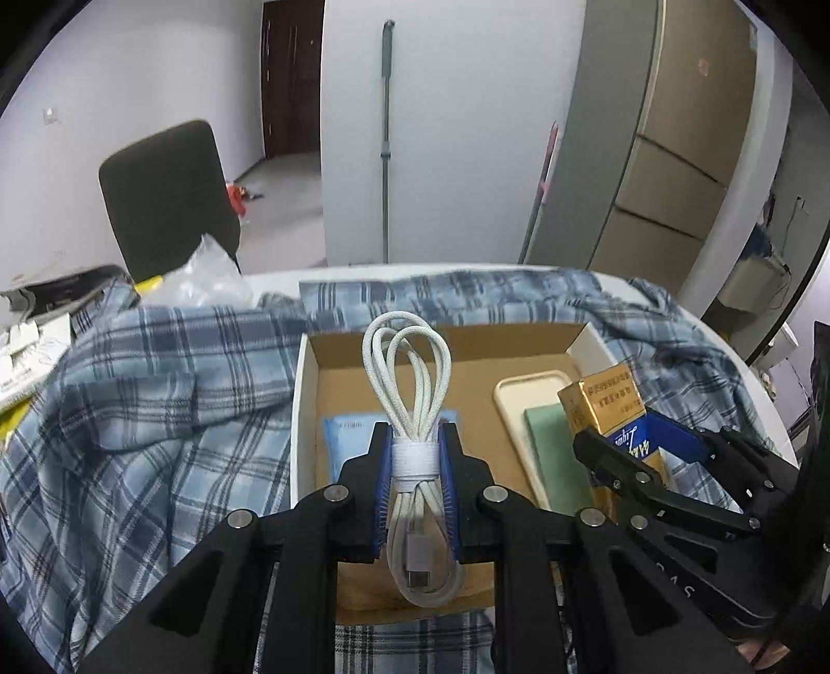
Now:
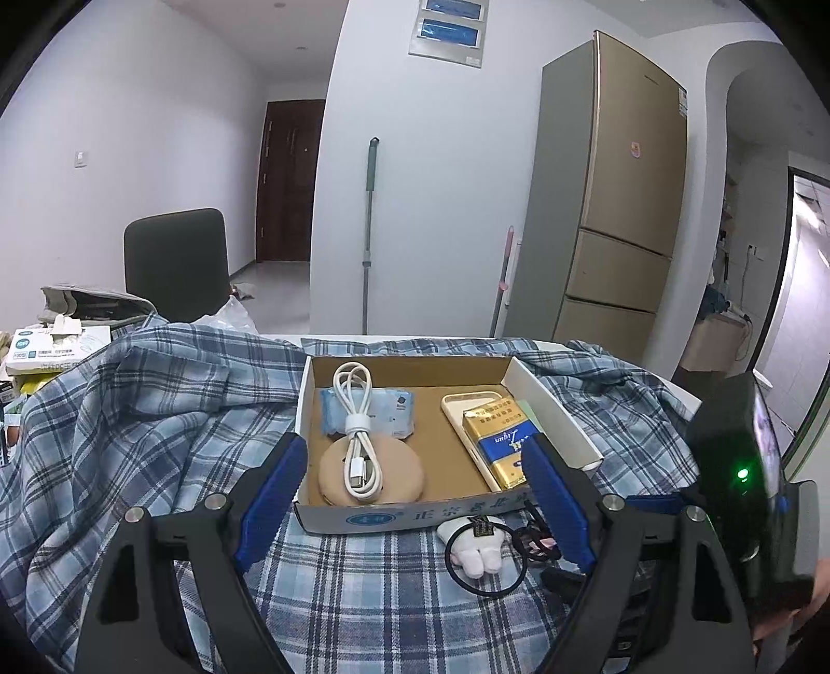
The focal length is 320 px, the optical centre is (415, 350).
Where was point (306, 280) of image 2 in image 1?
[318, 172]
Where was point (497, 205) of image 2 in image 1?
[536, 96]
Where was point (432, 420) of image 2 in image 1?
[482, 421]
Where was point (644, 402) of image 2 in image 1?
[719, 396]
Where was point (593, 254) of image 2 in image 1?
[648, 167]
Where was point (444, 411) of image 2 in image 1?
[497, 405]
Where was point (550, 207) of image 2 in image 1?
[599, 107]
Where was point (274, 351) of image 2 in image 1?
[256, 326]
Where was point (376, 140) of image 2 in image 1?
[392, 23]
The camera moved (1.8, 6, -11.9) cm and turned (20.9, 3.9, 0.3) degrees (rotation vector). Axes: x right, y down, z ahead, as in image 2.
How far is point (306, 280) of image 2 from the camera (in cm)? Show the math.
In image 1: (318, 172)
Lens distortion: too large to triangulate
Depth by eye ≈ 328.1 cm
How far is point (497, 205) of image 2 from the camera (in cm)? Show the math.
In image 1: (536, 96)
Lens distortion: too large to triangulate
Depth by eye ≈ 130.1 cm
